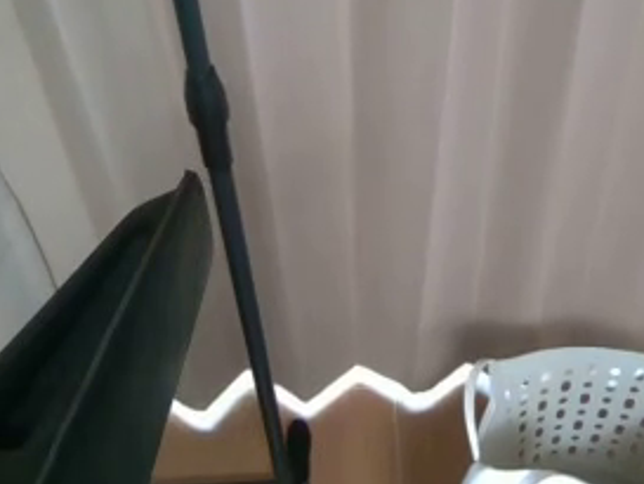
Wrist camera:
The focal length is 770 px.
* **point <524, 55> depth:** 91.8 cm.
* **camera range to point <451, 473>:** 129.4 cm.
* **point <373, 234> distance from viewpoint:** 117.6 cm.
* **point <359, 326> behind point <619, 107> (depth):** 39.5 cm.
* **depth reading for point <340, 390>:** 142.6 cm.
